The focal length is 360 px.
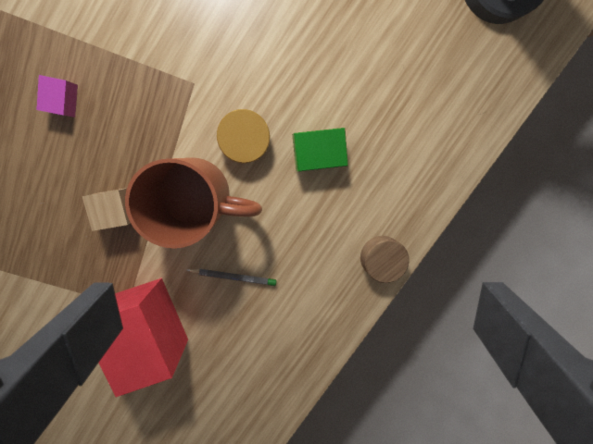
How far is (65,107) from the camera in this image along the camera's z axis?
1.116 feet

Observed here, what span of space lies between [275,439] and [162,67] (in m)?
0.45

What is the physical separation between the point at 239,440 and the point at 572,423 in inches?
17.98

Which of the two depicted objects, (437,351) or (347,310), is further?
(437,351)

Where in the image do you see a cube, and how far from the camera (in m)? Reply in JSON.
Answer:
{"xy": [107, 209], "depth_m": 0.346}

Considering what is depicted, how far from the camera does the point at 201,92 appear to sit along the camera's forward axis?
0.36 metres

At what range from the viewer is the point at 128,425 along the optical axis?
428 millimetres

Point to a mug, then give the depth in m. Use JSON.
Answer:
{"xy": [181, 201], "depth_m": 0.380}

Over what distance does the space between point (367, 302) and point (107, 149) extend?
12.97 inches

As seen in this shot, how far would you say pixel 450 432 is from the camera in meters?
0.49

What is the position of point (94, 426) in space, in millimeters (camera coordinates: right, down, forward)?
(-240, 243, 424)

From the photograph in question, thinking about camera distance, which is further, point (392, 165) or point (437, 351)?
point (437, 351)

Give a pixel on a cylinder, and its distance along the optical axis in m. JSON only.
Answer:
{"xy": [243, 136], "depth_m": 0.353}

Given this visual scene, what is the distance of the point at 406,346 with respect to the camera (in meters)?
0.67

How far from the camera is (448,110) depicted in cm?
38.9

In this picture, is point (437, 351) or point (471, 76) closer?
point (471, 76)

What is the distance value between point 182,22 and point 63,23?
11.2cm

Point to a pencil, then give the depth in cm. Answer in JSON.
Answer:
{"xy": [234, 277], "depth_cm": 39.7}

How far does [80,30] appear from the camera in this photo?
34.6cm

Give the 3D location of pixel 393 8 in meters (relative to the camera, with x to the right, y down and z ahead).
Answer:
(0.099, -0.218, 0.365)

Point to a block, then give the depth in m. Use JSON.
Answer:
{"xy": [320, 149], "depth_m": 0.359}

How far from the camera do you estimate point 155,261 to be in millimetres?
394
